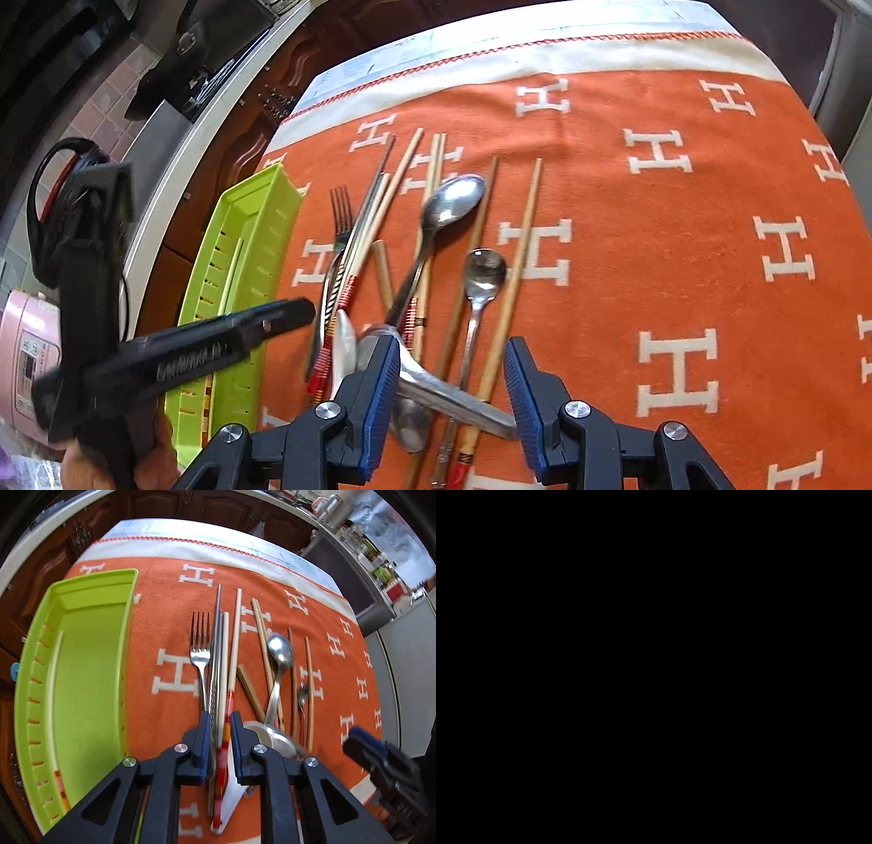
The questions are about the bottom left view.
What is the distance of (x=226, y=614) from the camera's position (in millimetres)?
191

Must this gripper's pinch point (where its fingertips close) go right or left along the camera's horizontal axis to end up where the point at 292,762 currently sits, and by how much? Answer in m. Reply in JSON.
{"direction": "right", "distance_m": 0.038}

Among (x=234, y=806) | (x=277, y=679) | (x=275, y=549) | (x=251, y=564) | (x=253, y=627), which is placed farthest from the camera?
(x=275, y=549)

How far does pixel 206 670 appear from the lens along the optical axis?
0.551ft

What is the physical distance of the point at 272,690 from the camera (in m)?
0.175

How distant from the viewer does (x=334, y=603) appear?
315mm

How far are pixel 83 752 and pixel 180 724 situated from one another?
0.105m

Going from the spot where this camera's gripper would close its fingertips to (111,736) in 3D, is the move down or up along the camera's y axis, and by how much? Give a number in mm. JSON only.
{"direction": "down", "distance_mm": 21}

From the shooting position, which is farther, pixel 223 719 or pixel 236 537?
pixel 236 537

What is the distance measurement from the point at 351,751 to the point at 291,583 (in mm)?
300

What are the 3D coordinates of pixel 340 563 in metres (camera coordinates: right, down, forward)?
(0.628, -0.570, 0.531)

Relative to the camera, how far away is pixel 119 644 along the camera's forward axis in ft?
0.347

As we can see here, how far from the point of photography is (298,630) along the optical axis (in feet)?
0.747

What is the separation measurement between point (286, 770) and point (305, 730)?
0.144 metres

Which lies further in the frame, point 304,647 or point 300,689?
point 304,647

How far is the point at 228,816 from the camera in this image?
0.120 m

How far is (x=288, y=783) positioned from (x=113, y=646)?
0.588 ft

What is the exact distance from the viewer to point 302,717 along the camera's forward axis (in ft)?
0.601

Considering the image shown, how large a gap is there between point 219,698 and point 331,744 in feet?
0.604

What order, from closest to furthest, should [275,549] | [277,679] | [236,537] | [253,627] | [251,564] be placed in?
[277,679] → [253,627] → [251,564] → [236,537] → [275,549]

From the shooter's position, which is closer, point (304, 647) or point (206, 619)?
point (206, 619)

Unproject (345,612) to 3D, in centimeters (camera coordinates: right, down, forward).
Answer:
(34.5, -16.7, 32.6)

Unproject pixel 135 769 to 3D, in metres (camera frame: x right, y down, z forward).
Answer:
(-0.038, 0.044, 0.063)

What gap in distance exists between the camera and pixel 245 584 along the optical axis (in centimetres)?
22.8

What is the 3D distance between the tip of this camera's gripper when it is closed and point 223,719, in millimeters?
23

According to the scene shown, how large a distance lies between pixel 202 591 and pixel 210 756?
194 millimetres

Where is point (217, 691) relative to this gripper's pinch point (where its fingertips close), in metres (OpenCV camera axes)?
(0.000, -0.019, 0.029)
